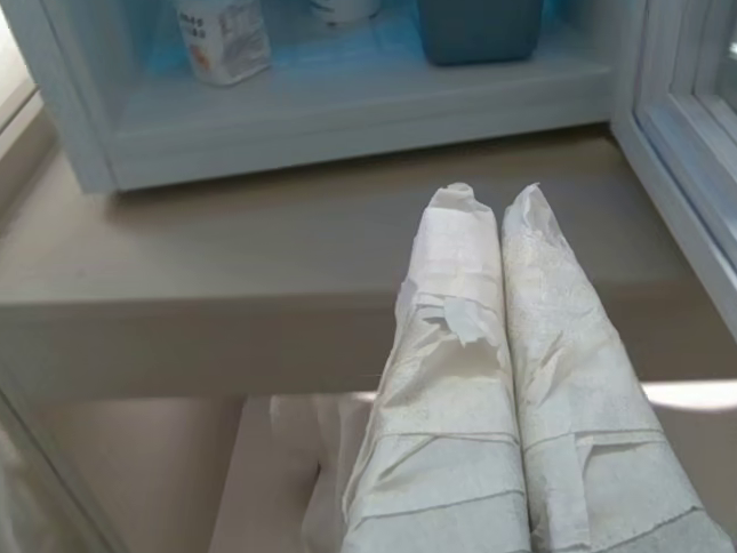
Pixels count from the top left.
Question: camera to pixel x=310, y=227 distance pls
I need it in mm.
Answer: 457 millimetres from the camera.

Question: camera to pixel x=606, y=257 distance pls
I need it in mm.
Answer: 412 millimetres from the camera.

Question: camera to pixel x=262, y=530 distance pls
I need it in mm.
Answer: 849 millimetres from the camera.

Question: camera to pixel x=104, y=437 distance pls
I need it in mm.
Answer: 626 millimetres from the camera.

